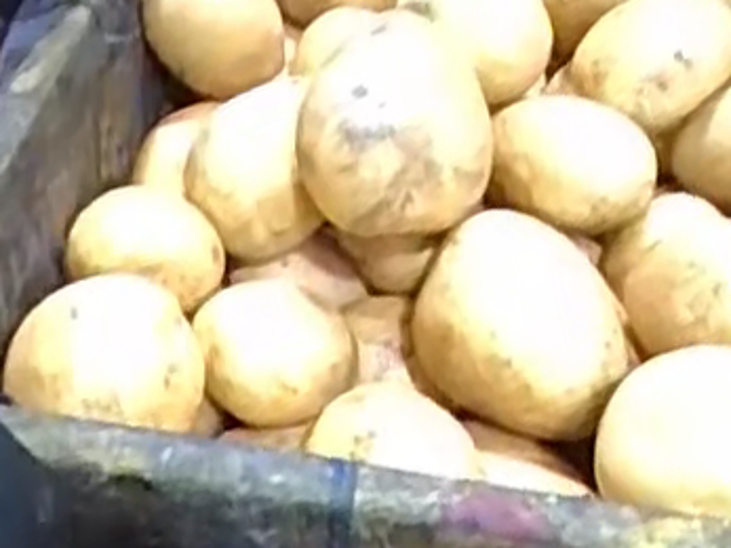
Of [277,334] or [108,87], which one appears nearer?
[277,334]

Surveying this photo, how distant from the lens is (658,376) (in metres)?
0.443

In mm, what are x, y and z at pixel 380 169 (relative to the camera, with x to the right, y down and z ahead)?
(5, -39, 507)

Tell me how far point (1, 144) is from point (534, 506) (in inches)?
9.19

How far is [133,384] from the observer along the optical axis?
472mm

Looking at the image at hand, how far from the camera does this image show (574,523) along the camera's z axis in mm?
368

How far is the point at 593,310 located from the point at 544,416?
43 mm

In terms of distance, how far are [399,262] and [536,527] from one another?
0.744 feet

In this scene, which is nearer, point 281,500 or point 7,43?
point 281,500

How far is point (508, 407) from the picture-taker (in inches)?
20.08

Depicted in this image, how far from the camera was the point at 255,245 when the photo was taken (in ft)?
1.866

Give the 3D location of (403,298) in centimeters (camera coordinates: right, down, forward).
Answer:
(1.6, 1.0, 57.8)

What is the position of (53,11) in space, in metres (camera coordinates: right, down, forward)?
(-0.126, -0.106, 0.534)

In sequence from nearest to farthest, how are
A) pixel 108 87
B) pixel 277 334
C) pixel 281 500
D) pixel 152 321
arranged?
pixel 281 500
pixel 152 321
pixel 277 334
pixel 108 87

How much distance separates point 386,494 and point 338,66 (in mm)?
213

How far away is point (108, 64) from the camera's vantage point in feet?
1.916

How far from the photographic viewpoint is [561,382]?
0.494 metres

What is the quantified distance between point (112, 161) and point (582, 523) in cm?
31.3

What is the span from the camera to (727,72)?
61.1cm

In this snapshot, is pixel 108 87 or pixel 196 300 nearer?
pixel 196 300

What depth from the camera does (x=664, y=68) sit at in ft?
1.949

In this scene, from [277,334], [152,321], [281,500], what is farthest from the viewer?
[277,334]

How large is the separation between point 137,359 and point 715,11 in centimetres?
31.3
